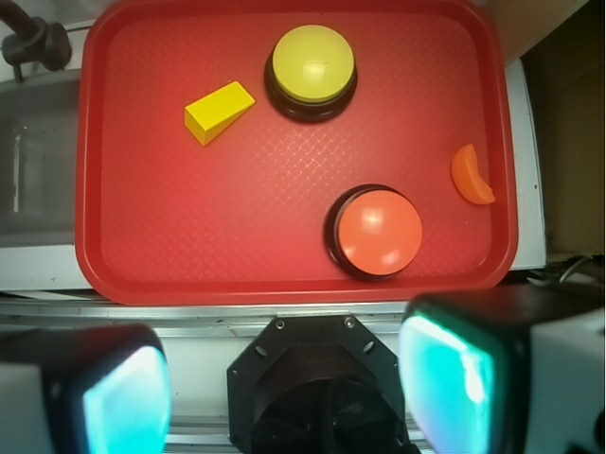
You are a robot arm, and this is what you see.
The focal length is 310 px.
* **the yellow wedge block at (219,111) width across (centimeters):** 3
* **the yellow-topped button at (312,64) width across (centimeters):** 7
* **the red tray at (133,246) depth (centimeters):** 28
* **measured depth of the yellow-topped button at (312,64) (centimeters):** 26
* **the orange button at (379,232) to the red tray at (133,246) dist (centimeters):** 21
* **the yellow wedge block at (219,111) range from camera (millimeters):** 272
